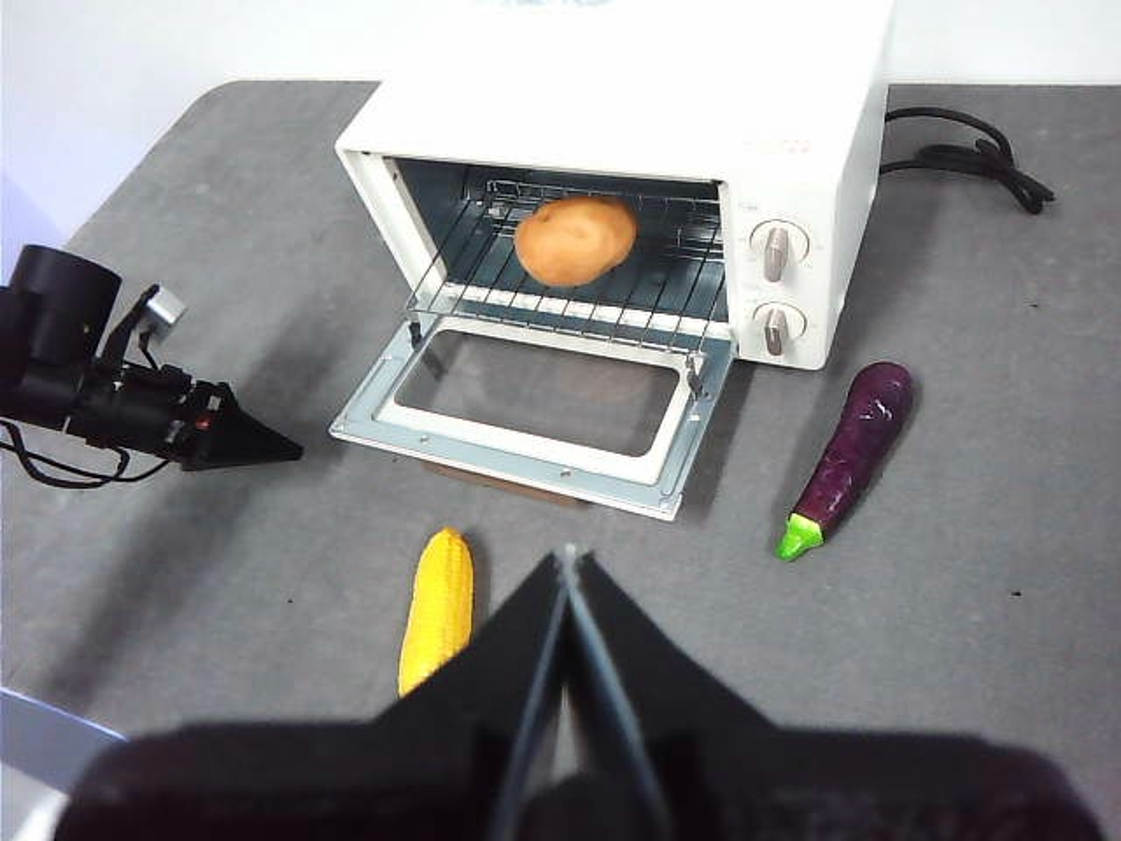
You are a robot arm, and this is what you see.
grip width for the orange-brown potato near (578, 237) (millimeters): 88
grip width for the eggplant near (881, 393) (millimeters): 35
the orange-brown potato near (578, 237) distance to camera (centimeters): 57.0
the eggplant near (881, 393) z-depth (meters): 0.555
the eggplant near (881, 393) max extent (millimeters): 155
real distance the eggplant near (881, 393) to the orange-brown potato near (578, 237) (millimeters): 241
